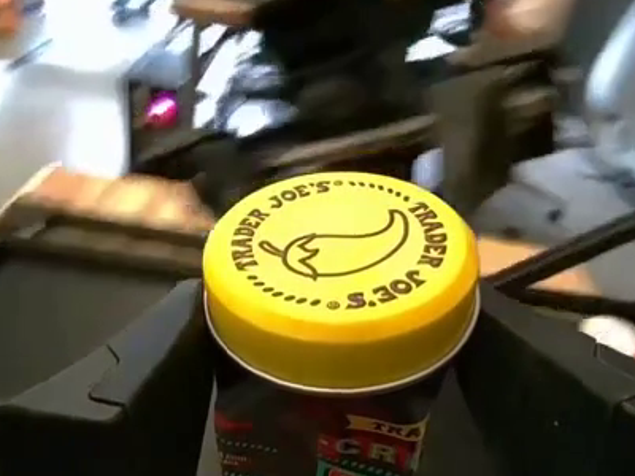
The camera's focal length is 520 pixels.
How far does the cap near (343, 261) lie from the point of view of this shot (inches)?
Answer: 3.3 inches or so.
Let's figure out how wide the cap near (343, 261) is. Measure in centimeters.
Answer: It measures about 4.4 centimeters.
